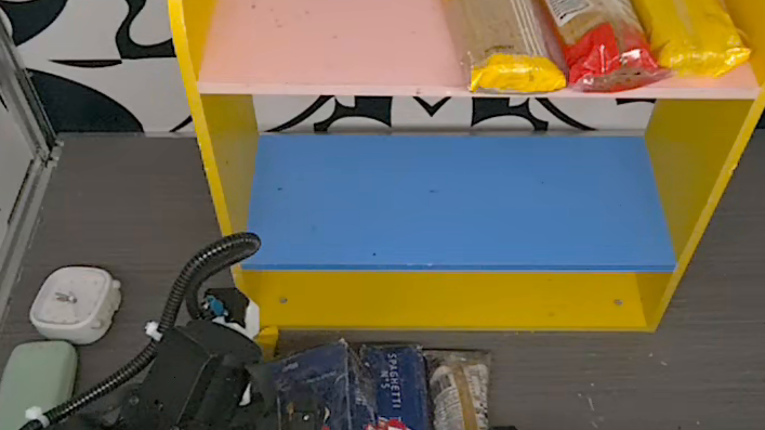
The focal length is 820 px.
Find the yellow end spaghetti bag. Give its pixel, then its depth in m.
(689, 20), 0.719 m
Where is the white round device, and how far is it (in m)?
(71, 303), 1.001 m
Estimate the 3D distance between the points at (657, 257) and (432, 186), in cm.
26.9
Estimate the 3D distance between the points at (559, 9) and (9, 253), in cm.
85.3
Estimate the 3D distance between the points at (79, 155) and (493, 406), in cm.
73.1
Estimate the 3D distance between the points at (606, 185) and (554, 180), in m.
0.062
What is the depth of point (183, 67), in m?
0.692
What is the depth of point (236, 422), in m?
0.629
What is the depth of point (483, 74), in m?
0.672
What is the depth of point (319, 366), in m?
0.862
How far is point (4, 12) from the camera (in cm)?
111.0
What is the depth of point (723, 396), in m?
0.967
